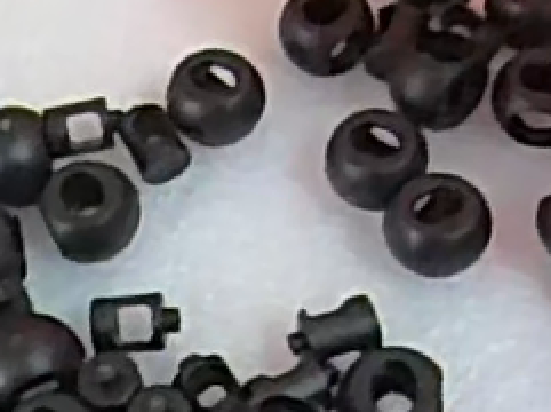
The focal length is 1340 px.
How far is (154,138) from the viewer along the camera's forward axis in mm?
244

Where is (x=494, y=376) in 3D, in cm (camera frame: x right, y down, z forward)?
(3.6, 2.8, 22.2)

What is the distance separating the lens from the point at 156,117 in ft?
0.811

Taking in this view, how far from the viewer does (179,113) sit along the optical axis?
0.247 metres

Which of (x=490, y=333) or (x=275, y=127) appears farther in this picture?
(x=275, y=127)

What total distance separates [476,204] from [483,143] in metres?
0.022

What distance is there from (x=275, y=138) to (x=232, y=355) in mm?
47

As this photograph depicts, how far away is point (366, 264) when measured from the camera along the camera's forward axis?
236mm

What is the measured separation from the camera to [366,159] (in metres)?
0.237

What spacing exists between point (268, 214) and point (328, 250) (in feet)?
0.045

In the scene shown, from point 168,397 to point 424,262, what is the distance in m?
0.052

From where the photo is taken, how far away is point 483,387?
221mm

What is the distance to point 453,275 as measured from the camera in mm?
233

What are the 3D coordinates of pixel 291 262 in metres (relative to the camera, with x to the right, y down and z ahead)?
(0.003, 0.010, 0.238)

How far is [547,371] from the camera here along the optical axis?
22.1 centimetres

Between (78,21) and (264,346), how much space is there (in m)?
0.085

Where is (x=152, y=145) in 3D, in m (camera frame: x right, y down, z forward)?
(-0.022, -0.011, 0.244)

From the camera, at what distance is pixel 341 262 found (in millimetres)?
238

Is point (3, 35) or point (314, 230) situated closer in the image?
point (314, 230)

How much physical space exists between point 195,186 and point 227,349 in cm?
3.6
